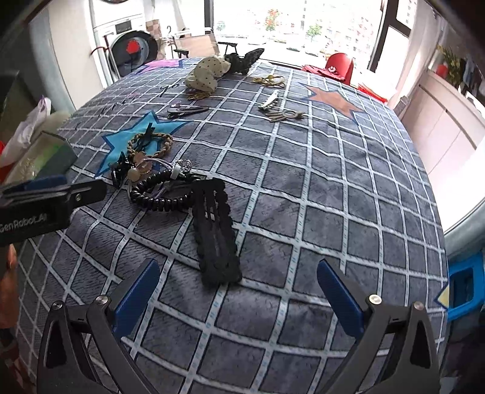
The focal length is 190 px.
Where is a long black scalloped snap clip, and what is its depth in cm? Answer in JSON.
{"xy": [212, 222], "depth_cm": 13.6}
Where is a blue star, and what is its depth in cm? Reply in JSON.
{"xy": [118, 140], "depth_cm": 20.0}
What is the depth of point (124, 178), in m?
0.163
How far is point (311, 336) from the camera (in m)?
0.099
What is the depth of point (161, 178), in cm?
15.3
